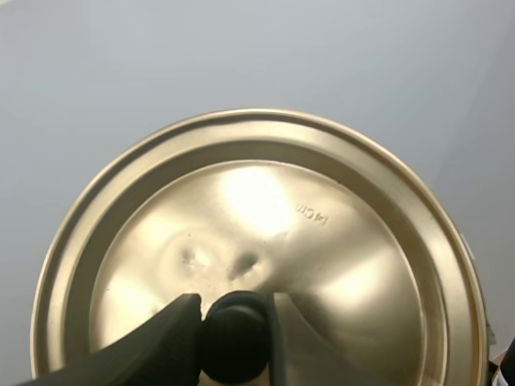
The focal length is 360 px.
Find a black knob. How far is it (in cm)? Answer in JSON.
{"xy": [234, 347], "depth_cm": 11.5}
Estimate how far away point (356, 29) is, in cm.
47.3
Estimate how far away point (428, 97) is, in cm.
51.3
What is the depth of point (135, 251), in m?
0.153
